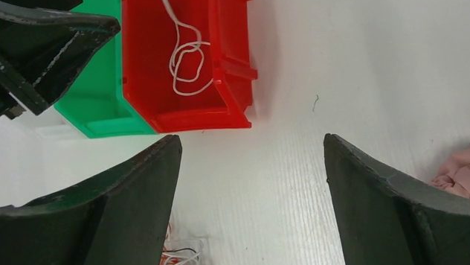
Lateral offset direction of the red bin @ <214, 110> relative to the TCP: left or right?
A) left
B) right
A
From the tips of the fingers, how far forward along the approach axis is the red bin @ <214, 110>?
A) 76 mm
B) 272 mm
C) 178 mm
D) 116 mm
D
